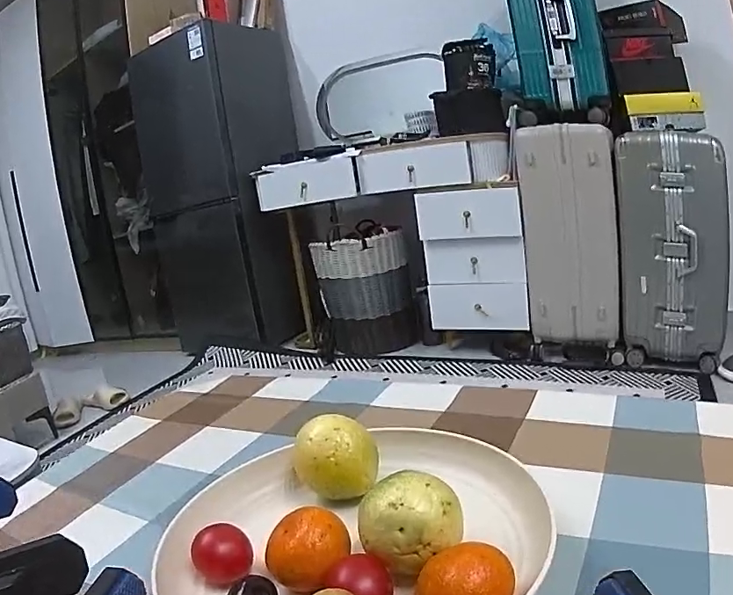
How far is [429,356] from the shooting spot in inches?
74.21

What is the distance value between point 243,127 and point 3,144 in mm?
1990

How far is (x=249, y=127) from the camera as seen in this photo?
2141 mm

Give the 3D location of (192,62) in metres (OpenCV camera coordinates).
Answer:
(-0.688, -0.998, 1.997)

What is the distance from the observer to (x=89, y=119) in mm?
2465

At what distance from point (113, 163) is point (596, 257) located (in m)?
2.225

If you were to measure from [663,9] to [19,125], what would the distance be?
329.5cm

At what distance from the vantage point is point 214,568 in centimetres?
22.8

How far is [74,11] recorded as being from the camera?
90.48 inches

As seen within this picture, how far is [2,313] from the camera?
1.612 m

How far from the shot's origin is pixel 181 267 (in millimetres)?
2332

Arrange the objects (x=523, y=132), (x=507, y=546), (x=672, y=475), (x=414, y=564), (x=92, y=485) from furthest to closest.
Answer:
(x=523, y=132) → (x=92, y=485) → (x=672, y=475) → (x=507, y=546) → (x=414, y=564)

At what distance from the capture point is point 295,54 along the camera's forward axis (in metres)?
2.325

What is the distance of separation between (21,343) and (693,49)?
2.641m

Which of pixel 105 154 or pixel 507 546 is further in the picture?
pixel 105 154

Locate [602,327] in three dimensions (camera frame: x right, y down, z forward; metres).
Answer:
(0.739, 0.067, 1.591)

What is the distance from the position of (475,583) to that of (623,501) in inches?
5.25

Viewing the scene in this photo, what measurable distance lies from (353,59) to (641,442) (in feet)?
7.257

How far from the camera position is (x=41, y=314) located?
3.102 meters

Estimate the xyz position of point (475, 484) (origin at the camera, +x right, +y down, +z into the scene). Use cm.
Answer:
(6.2, 10.2, 28.3)

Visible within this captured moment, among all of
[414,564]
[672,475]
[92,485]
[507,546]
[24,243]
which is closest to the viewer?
[414,564]

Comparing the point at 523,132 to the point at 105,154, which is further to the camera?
the point at 105,154
